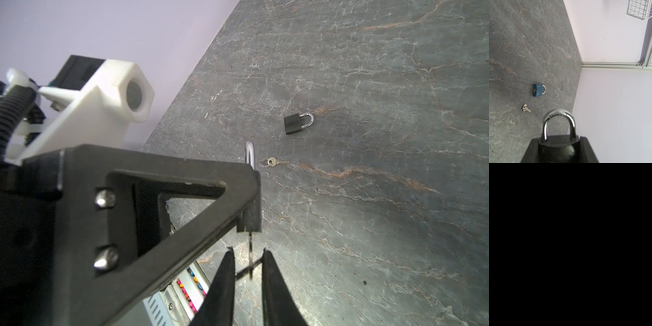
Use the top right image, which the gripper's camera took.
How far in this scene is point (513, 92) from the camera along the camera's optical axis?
30.0cm

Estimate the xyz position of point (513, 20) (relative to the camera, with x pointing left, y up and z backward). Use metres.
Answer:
(0.144, 0.145, -0.283)

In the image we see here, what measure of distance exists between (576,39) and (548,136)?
2.392 feet

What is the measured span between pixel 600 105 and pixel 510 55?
0.626m

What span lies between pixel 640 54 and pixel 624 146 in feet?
1.619

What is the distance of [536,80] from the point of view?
38.8 cm

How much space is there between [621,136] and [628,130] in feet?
0.155

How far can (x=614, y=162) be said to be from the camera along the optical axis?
647 millimetres

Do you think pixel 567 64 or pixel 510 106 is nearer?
pixel 510 106

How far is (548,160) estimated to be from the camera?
7.9 centimetres

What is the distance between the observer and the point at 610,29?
0.661 metres

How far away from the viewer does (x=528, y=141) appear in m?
0.373

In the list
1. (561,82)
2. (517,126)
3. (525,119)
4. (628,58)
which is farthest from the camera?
(628,58)

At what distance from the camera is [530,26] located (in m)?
0.340

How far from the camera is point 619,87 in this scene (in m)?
0.808

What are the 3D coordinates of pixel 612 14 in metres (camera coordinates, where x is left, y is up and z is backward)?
(-0.195, 0.299, -0.593)

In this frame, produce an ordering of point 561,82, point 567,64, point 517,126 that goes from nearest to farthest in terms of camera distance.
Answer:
point 517,126 < point 561,82 < point 567,64

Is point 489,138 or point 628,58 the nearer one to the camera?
point 489,138

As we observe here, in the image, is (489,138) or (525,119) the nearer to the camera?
(489,138)

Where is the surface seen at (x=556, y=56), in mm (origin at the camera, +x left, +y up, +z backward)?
(61, 101, -510)

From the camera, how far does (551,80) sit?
19.05 inches

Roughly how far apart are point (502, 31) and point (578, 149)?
279 millimetres

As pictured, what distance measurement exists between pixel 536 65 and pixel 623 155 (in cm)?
60.8
